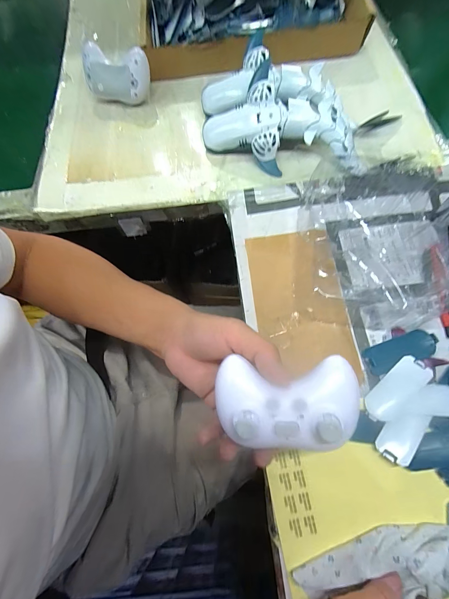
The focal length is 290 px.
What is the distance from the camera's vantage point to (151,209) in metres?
0.439

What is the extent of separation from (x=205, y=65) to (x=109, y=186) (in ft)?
0.932

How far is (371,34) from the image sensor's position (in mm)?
486

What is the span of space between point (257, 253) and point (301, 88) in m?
0.262

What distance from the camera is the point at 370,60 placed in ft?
1.655

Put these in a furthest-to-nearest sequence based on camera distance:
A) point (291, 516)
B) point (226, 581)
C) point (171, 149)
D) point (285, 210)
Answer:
point (226, 581)
point (171, 149)
point (285, 210)
point (291, 516)

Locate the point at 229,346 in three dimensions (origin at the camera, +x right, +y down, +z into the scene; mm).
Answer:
(4, 40, 247)

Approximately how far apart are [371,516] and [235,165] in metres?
0.464

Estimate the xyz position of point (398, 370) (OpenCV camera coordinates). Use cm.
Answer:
(19.7, 8.1, 32.6)

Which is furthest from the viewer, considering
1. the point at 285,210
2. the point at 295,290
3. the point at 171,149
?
the point at 171,149

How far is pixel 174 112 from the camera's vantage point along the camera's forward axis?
487 millimetres

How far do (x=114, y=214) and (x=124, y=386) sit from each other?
263mm

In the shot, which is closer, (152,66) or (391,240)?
(391,240)

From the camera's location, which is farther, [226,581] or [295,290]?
[226,581]

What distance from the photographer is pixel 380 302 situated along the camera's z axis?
35.6 centimetres

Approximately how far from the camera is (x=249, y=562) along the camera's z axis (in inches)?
32.50

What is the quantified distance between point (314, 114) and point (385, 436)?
41.1cm

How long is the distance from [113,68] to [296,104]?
307 mm

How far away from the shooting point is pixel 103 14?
715 mm

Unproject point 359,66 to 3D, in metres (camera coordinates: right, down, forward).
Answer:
(0.239, -0.413, 0.509)

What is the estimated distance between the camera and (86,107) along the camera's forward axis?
512 mm

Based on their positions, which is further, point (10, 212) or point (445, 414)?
point (10, 212)

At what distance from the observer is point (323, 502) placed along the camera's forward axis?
287mm
